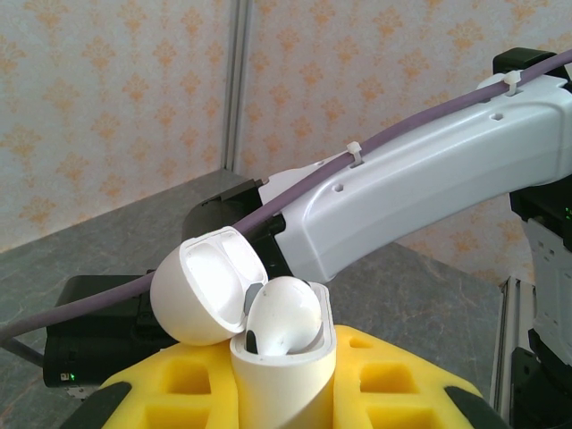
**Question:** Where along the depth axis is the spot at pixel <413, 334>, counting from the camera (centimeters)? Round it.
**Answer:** 53 centimeters.

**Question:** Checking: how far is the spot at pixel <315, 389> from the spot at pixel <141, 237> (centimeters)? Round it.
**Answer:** 63 centimeters.

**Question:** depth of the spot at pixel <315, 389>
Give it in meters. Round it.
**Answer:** 0.06 meters.

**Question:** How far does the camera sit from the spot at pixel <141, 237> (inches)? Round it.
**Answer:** 25 inches.

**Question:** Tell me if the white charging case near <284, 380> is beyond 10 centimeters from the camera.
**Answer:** No.

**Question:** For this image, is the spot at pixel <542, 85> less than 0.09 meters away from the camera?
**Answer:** No.

